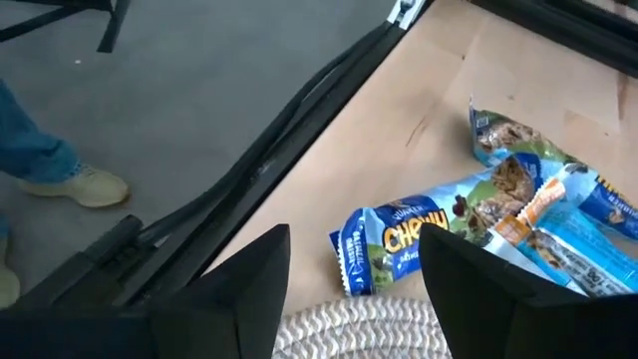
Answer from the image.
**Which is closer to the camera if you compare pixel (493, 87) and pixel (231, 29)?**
Pixel (493, 87).

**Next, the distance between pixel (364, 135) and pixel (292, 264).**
9.0 centimetres.

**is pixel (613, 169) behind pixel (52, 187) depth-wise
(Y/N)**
N.

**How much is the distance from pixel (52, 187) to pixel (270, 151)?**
86.0 centimetres.

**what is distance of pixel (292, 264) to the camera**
13.7 centimetres.

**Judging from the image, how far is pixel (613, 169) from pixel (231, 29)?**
132.1 centimetres.

